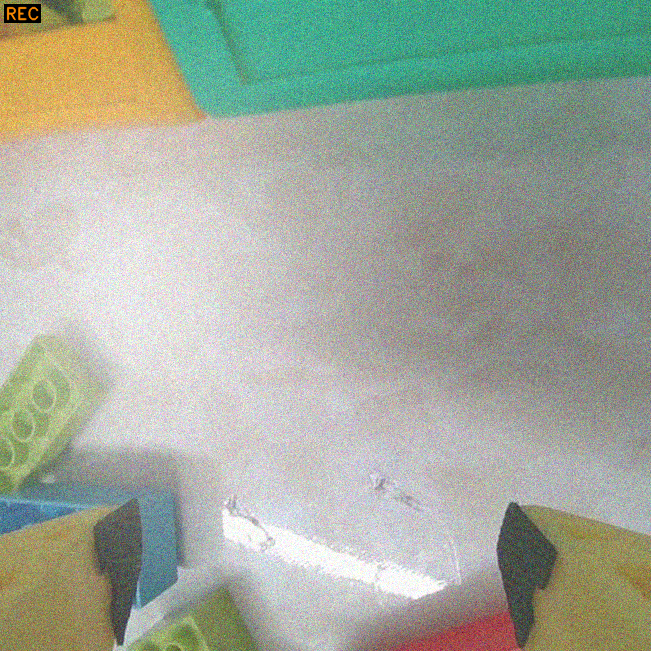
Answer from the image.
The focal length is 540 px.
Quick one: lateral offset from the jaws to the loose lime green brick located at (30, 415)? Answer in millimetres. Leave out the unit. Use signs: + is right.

-105

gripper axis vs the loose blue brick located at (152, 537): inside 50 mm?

No.

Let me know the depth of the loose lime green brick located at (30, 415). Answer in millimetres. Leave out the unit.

195

